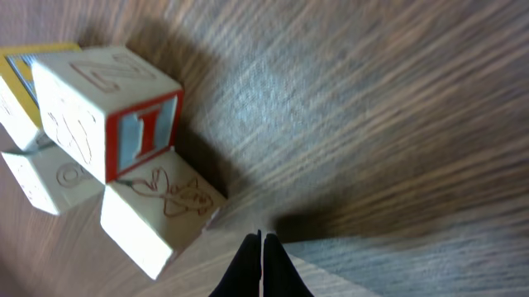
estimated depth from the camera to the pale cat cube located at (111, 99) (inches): 2.8
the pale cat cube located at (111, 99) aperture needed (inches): 1.8
